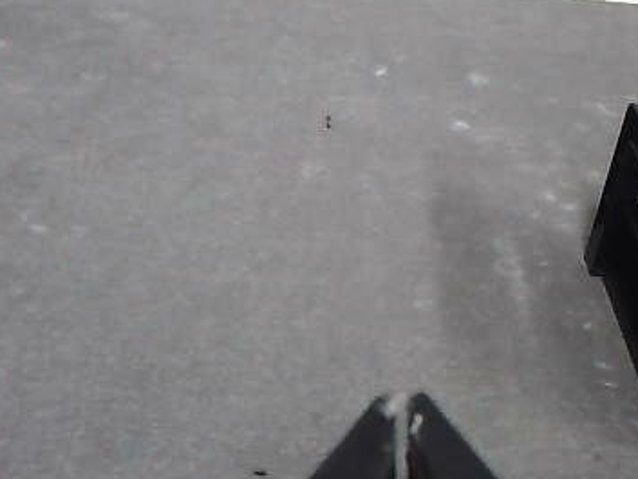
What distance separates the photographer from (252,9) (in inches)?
23.84

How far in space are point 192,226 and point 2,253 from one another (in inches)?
2.97

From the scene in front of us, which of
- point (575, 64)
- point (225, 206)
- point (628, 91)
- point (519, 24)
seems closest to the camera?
point (225, 206)

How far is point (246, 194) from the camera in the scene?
0.394 metres

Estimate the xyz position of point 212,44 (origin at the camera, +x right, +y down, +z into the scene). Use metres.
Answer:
(-0.070, -0.129, 0.548)

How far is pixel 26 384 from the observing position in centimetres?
28.8

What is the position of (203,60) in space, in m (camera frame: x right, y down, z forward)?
(-0.072, -0.113, 0.524)

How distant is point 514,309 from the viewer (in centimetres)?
33.0

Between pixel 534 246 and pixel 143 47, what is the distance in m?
0.295

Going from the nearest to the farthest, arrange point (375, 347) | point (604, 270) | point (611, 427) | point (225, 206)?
point (611, 427) → point (375, 347) → point (604, 270) → point (225, 206)

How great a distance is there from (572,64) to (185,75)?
0.263m

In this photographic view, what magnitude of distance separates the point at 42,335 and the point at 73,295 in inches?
0.94

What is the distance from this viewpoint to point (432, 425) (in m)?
0.110

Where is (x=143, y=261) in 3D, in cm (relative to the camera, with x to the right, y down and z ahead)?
(-7.1, 0.9, 34.7)

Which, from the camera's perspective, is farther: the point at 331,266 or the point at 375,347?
the point at 331,266

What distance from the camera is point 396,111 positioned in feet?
1.575

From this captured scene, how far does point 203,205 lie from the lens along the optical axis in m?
0.385

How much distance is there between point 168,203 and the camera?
38.5 cm

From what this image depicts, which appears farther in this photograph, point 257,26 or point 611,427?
point 257,26

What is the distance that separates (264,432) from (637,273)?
0.155 metres

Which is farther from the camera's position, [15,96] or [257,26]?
[257,26]

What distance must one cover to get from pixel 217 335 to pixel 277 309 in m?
0.026

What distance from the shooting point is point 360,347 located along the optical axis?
1.010 ft
